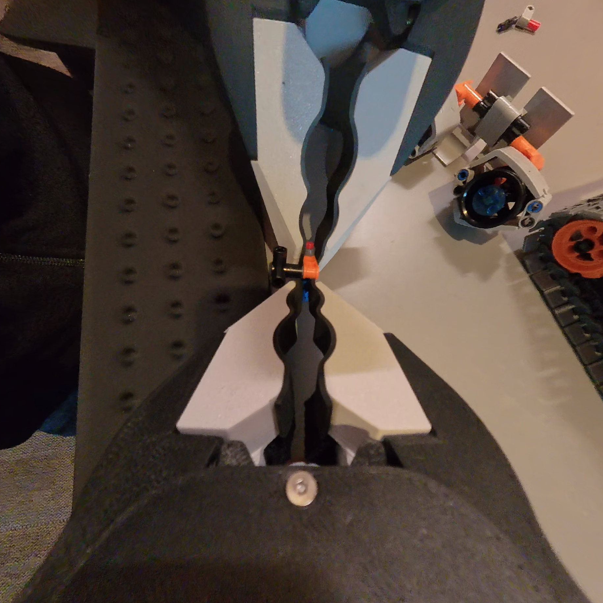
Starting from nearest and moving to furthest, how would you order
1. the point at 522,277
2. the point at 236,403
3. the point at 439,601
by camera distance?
the point at 439,601 < the point at 236,403 < the point at 522,277

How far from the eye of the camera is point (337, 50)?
109 millimetres

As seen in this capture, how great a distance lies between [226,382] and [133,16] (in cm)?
26.7

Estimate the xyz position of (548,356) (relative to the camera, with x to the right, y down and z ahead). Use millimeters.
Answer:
(148, 33, 156)

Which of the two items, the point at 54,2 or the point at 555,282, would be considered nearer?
the point at 555,282

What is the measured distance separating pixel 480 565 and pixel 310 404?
10.9 centimetres

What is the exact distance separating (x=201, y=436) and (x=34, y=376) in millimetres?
239

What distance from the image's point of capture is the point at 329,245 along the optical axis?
0.138 metres

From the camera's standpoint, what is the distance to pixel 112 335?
135 millimetres

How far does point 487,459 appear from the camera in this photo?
57 mm

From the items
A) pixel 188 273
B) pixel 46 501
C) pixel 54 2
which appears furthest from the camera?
pixel 46 501

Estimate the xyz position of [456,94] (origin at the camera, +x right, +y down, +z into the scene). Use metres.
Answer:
(0.094, -0.125, 0.162)

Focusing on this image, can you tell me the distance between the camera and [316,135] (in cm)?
19.3

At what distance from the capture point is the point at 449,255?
17.2cm

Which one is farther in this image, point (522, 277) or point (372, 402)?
point (522, 277)

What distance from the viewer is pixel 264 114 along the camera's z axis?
0.100 m

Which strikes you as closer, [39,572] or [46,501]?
[39,572]

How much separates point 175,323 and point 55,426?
31.8 cm

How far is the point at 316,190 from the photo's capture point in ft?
0.597

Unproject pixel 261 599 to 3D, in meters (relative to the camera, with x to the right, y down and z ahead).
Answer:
(-0.006, 0.043, 0.037)

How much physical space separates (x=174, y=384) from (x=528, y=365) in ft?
0.619

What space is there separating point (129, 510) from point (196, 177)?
0.162m

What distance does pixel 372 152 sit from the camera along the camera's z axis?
0.113m
